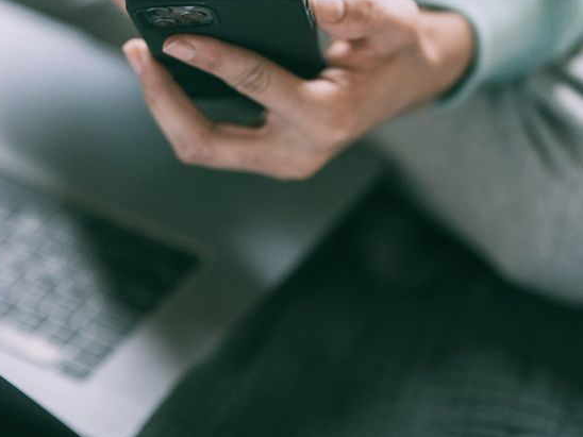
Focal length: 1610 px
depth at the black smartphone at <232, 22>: 0.62 m
